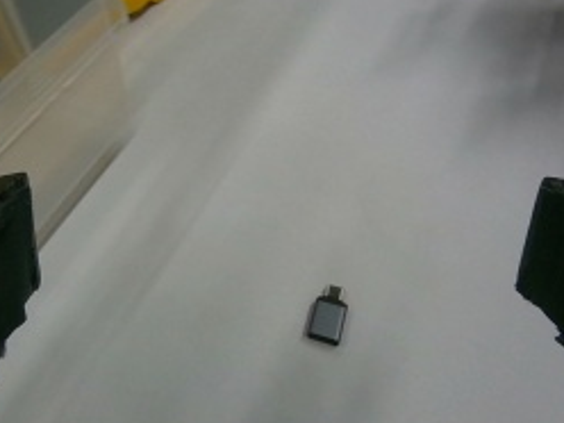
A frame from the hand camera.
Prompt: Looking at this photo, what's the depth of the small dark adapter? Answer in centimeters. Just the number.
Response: 22.0

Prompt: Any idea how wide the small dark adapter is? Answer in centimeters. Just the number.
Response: 1.6

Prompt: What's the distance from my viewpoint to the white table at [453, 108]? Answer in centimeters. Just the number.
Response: 30.6

